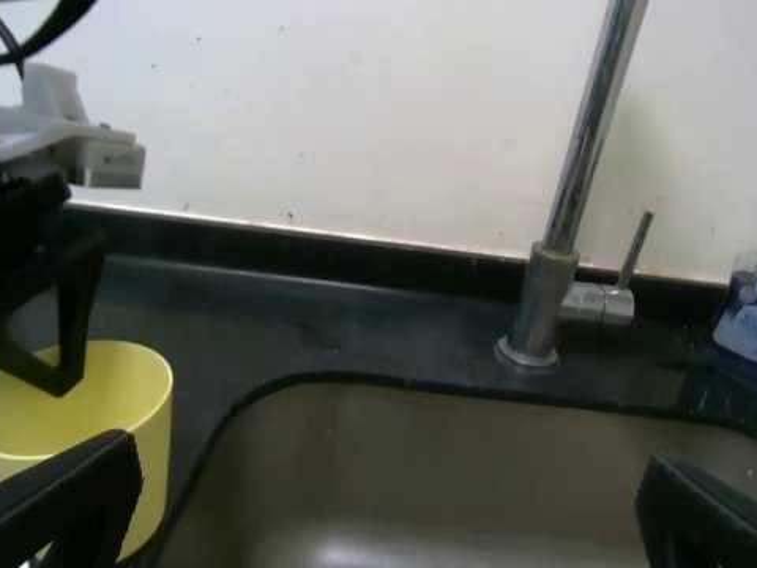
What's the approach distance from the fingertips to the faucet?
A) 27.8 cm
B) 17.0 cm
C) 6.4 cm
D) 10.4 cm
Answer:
A) 27.8 cm
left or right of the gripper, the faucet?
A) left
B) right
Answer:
B) right
